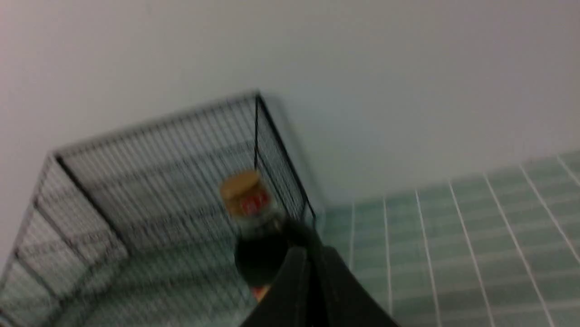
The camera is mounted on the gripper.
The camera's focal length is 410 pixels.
**What's the depth of the spot at <170, 245> in this frame? [cm] Leave out the unit.**
70.2

**Looking at this photo, what's the depth of the spot at <481, 295>? [cm] Leave out the unit.**
40.9

**How far from the spot at <63, 37> is the spot at <80, 189>? [cm] Leave out the unit.**
25.8

**What distance separates the spot at <63, 37> from the camera? [cm] Leave out the unit.**
55.2

